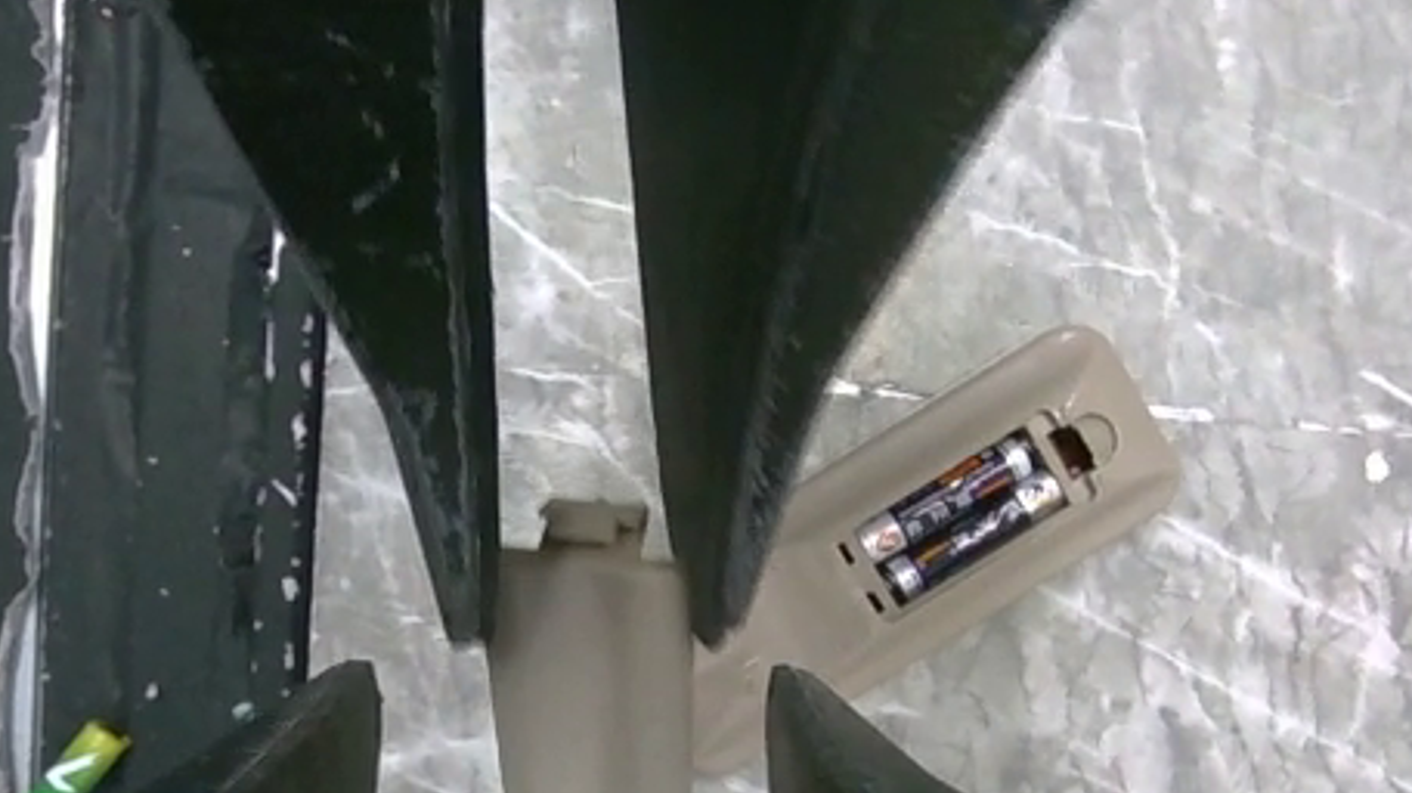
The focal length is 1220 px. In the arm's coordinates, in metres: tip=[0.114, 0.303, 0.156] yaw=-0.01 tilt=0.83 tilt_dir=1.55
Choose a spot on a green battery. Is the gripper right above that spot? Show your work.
Green battery: at (94, 754)
Where the gripper would land: (564, 699)
Offset right in the picture ≈ -0.117 m
Offset up in the picture ≈ -0.037 m
Picture right, in the arm's axes = (cos(yaw), sin(yaw)) = (cos(-0.01), sin(-0.01)) = (1.000, -0.010)
Picture up, in the arm's axes = (-sin(yaw), cos(yaw)) = (0.010, 1.000)
Move = offset right × picture right + offset up × picture up = -0.117 × (1.000, -0.010) + (-0.037) × (0.010, 1.000) = (-0.117, -0.036) m
New position = tip + move = (0.114, 0.303) + (-0.117, -0.036) = (-0.003, 0.267) m
Length of the move = √((-0.117)² + (-0.036)²) = 0.122 m
Lined up (within 0.02 m)? 0.122 ≥ 0.02, so no
